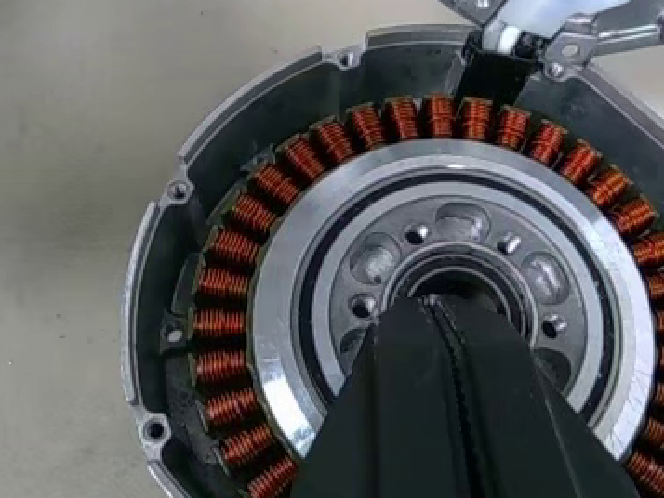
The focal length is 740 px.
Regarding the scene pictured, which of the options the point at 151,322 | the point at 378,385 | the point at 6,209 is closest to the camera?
the point at 378,385

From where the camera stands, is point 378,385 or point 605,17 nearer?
point 378,385

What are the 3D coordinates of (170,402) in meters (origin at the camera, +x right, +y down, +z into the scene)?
(-0.022, 0.021, 0.099)

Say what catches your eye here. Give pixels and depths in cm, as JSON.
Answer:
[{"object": "spoked rotor", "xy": [473, 279], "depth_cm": 10.6}, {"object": "motor housing", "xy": [547, 281], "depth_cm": 10.6}]

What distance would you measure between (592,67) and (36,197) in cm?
9.6

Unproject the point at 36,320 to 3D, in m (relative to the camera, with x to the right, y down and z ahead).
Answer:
(-0.049, 0.012, 0.122)

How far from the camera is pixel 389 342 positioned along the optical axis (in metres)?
0.081

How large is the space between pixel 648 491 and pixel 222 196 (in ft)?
0.240

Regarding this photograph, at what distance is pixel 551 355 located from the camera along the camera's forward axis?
0.337ft

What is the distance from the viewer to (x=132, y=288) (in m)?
0.095

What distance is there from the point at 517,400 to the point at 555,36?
0.066 meters

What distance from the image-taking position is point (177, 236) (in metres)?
0.105

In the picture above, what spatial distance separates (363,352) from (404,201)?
3.1cm

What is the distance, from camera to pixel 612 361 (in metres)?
0.103

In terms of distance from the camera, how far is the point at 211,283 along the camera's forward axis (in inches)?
4.10

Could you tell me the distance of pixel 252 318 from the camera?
103 millimetres

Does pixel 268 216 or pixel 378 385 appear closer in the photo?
pixel 378 385

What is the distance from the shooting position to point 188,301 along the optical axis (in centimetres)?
10.6
